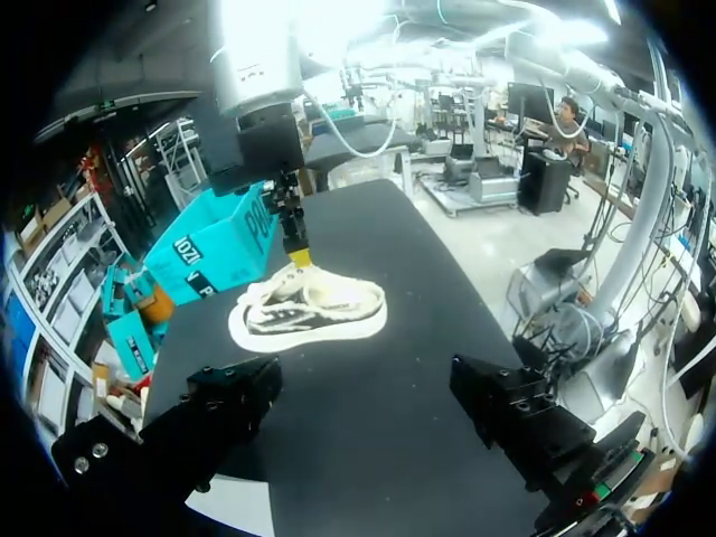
how far away is the surface at <365, 223> from the camera in this shot
Use metres. A rough figure will do. Reply in plain English. Answer: 0.57 m or so.
Quick check: how far is the surface at <365, 223> from the surface at <361, 388>? Use metres. A rough figure will do. Reply in plain English. Answer: approx 0.40 m
What's the distance from my viewpoint to the surface at <510, 113>? Use metres. A rough figure will do. Reply in plain English. Answer: The camera is 1.50 m from the surface at <510, 113>.
